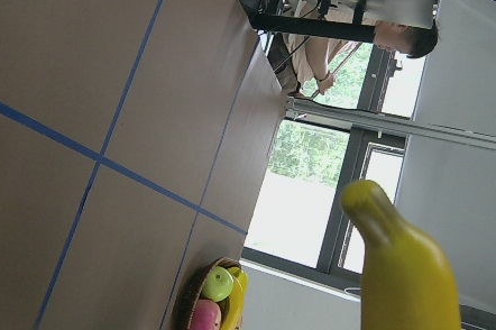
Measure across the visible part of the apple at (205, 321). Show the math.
Physical size ≈ 5.8 cm
Edges: (191, 319), (218, 324)
Size in the image = sqrt((218 - 191)^2 + (324 - 319)^2) = 27 px
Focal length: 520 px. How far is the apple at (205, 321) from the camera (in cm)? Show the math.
Depth = focal length * physical size / size in the image = 520 * 5.8 / 27 = 111.7 cm
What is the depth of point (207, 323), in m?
1.053
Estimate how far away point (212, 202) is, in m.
1.126
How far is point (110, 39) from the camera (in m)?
0.661
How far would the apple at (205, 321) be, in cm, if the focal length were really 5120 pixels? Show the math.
Depth = focal length * physical size / size in the image = 5120 * 5.8 / 27 = 1099.9 cm
